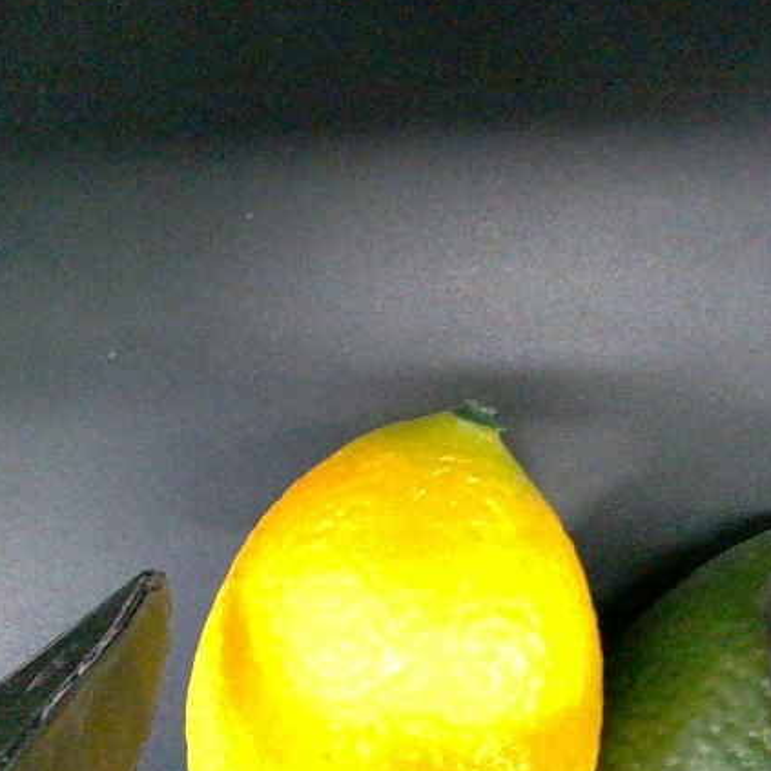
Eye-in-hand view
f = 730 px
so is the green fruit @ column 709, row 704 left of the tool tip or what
no

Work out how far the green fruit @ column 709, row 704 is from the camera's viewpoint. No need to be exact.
10 cm

